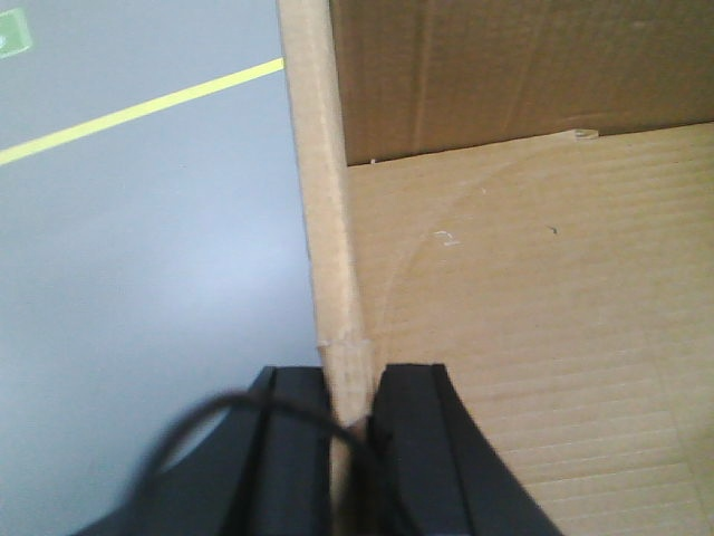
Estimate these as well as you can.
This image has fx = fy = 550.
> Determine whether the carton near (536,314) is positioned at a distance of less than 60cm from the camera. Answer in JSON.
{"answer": true}
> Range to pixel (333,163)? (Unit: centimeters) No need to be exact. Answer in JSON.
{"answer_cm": 11}
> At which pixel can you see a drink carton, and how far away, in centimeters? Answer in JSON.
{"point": null, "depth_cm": null}
